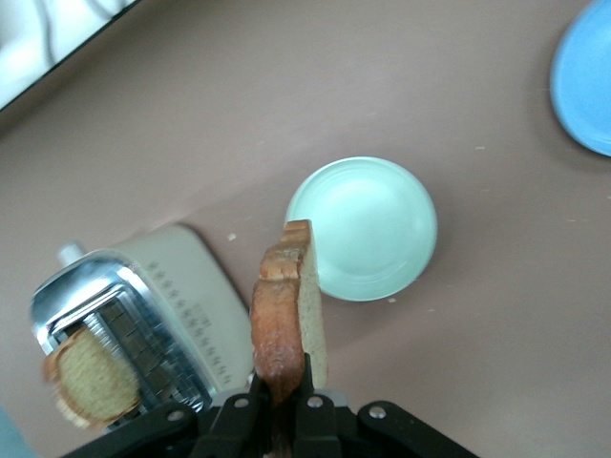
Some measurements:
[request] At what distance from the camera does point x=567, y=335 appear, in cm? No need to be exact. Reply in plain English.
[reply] Point x=567, y=335 sits about 52 cm away.
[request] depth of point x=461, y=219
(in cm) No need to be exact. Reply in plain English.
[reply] 50 cm, roughly.
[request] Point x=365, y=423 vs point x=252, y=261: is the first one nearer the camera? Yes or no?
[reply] Yes
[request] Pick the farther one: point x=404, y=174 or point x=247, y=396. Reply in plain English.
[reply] Point x=404, y=174 is farther.
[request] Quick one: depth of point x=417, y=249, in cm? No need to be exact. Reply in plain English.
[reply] I'd say 51 cm.
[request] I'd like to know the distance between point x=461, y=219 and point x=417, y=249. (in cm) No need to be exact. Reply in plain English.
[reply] It's about 7 cm.
